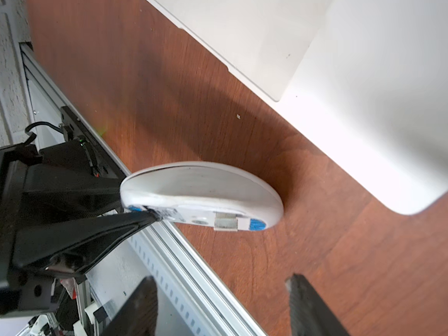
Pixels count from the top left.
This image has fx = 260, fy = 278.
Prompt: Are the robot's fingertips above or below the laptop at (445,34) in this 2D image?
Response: below

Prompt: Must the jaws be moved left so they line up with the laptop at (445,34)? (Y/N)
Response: N

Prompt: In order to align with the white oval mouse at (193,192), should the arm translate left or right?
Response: left

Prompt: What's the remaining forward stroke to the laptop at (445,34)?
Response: 1.7 inches

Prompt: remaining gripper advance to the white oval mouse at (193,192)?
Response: 2.5 inches

